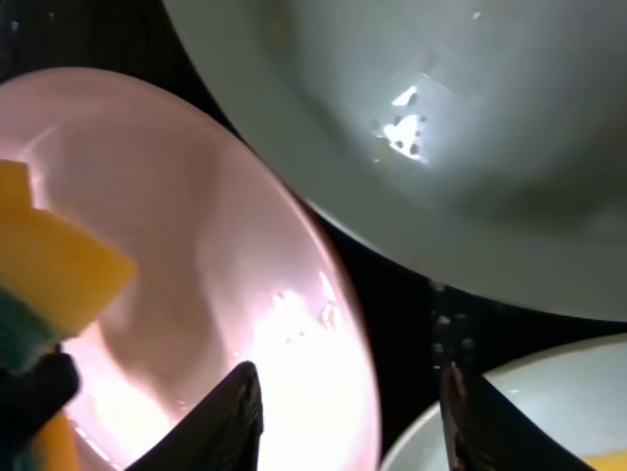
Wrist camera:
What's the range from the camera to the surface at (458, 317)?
Roughly 11.8 cm from the viewpoint.

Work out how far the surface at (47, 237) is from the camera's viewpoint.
10.5 cm.

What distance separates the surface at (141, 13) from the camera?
I'd say 13.4 cm.

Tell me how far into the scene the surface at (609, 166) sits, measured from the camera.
Roughly 9.3 cm.

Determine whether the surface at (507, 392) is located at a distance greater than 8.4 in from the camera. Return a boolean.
False

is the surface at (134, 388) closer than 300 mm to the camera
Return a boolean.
True

